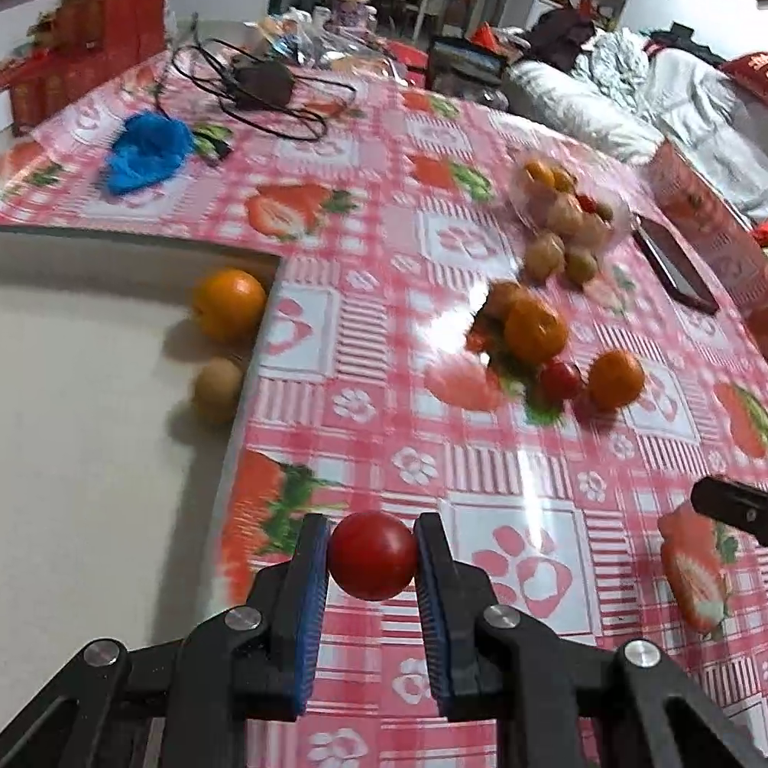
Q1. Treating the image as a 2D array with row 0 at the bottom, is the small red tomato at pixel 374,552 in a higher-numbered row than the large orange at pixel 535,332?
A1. No

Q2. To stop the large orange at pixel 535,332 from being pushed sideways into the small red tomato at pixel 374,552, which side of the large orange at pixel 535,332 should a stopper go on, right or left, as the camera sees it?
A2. Left

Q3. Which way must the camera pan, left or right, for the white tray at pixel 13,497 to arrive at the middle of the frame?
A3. Left

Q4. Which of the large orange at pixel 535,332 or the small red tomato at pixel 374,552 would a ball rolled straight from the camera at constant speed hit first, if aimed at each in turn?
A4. The small red tomato

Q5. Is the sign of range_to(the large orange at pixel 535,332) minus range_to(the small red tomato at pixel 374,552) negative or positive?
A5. Positive

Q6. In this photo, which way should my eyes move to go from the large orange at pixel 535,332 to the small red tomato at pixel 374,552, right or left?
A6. Left

